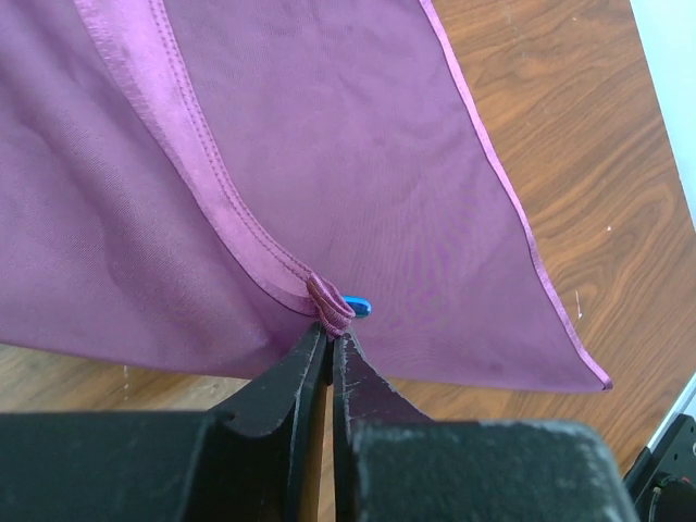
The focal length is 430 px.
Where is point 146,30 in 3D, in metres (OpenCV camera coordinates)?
(-0.096, -0.107, 0.193)

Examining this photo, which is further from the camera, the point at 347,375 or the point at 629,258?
the point at 629,258

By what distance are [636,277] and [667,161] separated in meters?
0.139

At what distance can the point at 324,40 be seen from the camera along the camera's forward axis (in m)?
0.243

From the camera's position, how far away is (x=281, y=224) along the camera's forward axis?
22.8 centimetres

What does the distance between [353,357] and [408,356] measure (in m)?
0.161

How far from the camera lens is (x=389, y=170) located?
0.264 m

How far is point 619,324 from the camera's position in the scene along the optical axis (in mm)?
389

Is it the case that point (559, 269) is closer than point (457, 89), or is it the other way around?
point (457, 89)

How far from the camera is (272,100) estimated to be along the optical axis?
22.7cm

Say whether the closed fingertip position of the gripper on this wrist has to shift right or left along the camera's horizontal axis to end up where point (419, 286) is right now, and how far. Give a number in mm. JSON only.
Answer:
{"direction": "right", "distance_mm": 49}

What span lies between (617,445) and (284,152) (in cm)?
39.0

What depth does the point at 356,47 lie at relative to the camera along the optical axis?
25.3 cm

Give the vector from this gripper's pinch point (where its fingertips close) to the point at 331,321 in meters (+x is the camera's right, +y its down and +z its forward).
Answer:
(0.000, -0.006, -0.007)

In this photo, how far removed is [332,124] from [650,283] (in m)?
0.368

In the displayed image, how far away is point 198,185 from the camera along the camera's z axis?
0.196 metres

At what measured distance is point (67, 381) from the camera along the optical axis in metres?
0.179

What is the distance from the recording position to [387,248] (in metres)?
0.261

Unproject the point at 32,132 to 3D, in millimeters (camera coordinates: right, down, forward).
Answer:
(-130, -53, 169)

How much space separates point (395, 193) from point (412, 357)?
0.339 feet

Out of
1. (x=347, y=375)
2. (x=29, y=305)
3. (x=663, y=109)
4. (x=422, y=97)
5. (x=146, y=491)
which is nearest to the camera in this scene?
(x=146, y=491)

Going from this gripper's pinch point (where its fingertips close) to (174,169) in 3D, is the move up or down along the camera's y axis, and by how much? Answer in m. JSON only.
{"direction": "up", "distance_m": 0.068}

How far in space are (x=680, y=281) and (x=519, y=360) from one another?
269mm

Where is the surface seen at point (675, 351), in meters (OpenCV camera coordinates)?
(0.338, 0.092, 0.442)

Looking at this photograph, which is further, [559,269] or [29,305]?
[559,269]

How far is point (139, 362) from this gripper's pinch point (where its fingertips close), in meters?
0.094

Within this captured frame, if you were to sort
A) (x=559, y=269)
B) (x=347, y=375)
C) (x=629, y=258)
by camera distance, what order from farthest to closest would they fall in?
(x=629, y=258) → (x=559, y=269) → (x=347, y=375)
